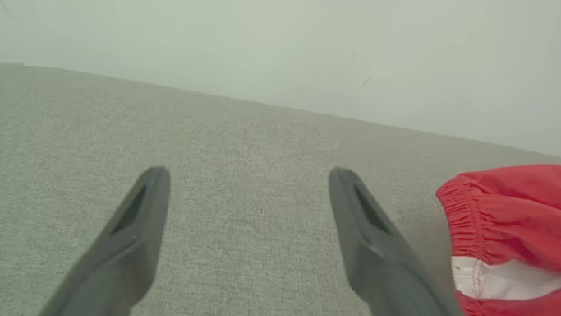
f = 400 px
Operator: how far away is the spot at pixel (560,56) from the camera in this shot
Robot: Approx. 704 millimeters
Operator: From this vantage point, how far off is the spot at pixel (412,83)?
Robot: Approx. 698 millimeters
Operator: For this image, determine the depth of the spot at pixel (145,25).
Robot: Approx. 602 millimeters
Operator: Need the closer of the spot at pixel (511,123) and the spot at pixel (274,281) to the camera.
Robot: The spot at pixel (274,281)
